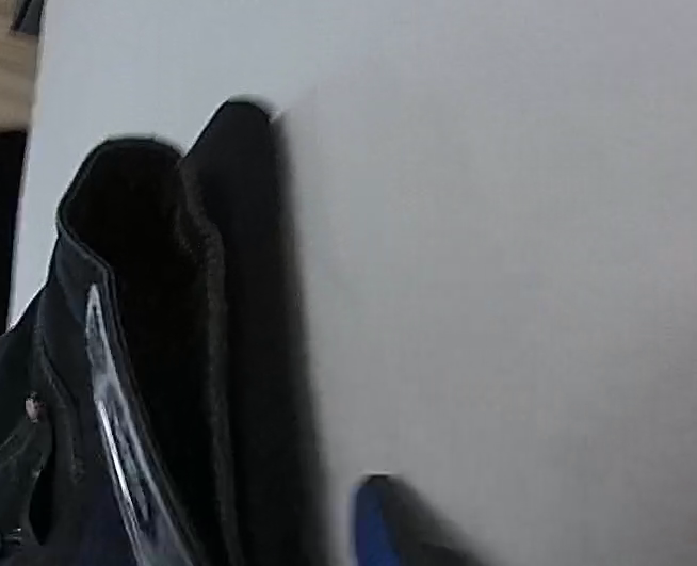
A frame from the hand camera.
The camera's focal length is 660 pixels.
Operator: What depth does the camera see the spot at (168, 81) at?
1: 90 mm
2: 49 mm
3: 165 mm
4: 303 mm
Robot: 4: 303 mm
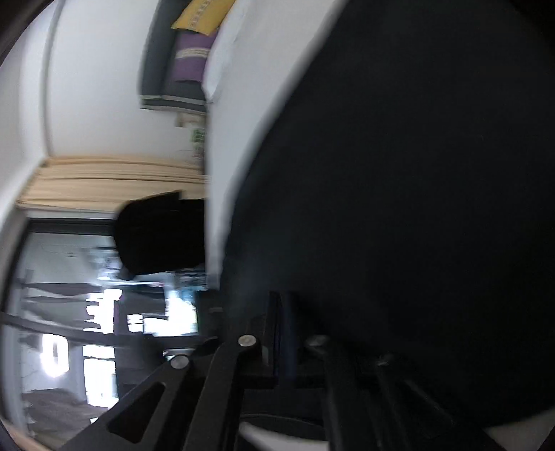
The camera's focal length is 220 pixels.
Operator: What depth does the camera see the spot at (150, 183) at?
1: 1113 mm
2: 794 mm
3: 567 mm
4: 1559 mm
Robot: 4: 1559 mm
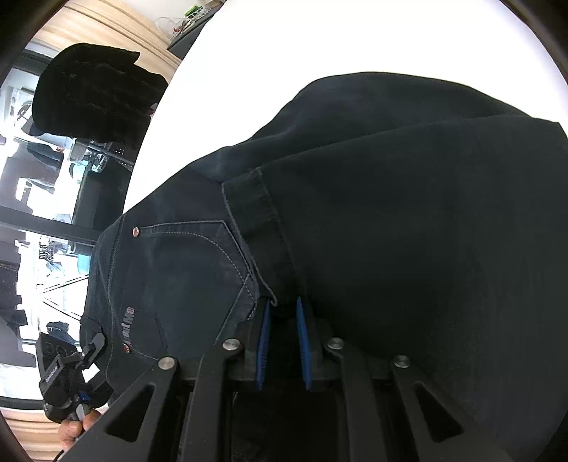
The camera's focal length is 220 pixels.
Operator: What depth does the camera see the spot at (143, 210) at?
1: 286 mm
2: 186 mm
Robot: 2: 186 mm
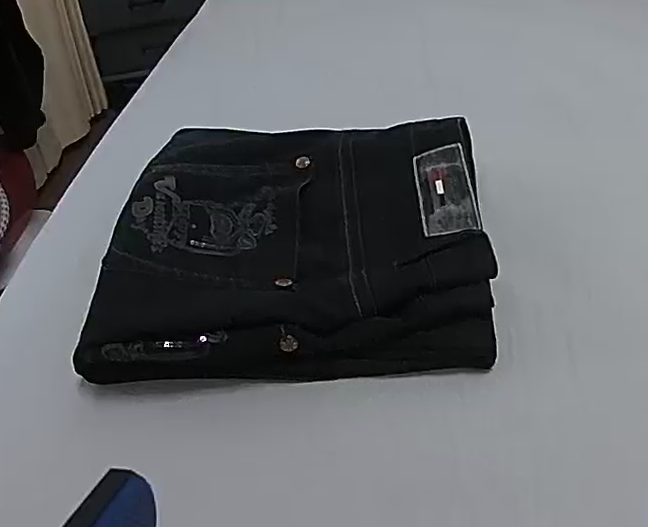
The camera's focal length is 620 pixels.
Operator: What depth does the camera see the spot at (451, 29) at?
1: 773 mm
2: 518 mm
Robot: 1: 773 mm
